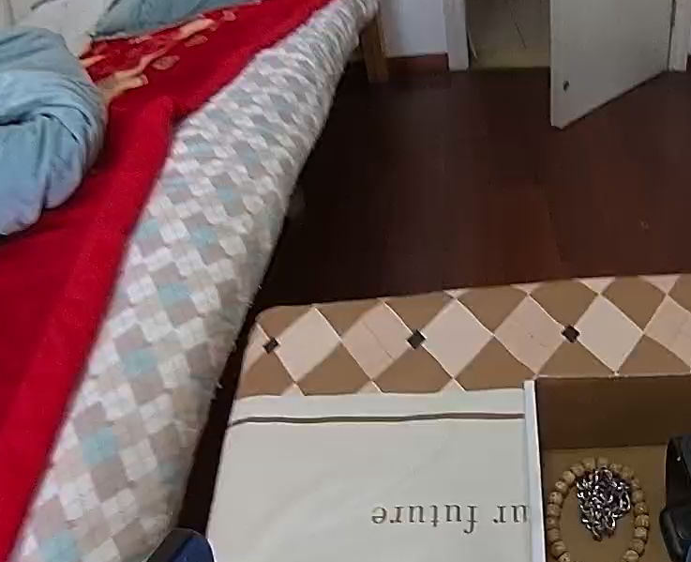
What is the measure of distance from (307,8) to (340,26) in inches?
3.95

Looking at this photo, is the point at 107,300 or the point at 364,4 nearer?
the point at 107,300

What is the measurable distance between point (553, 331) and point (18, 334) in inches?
18.86

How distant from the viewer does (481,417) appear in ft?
1.24

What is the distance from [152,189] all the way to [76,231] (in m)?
0.11

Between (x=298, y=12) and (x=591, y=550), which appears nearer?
(x=591, y=550)

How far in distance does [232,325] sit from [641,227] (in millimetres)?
1024

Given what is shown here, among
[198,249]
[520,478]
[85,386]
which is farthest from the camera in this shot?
[198,249]

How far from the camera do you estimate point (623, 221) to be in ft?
4.02

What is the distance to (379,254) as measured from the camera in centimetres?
128.9

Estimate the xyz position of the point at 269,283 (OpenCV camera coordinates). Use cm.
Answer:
(-17.1, 0.4, 129.2)

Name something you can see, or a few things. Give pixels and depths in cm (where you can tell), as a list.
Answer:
- checkered table [406, 329]: 45.8 cm
- red blanket [68, 292]: 51.4 cm
- silver link chain [598, 503]
- wooden bead bracelet [561, 536]

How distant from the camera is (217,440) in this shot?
0.51m

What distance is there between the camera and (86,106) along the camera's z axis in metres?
0.65

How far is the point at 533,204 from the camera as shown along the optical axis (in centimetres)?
133.3

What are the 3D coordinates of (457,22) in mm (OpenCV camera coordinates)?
(375, -979, 1977)

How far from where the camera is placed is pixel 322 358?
1.487ft

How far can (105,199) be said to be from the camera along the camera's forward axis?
24.77 inches
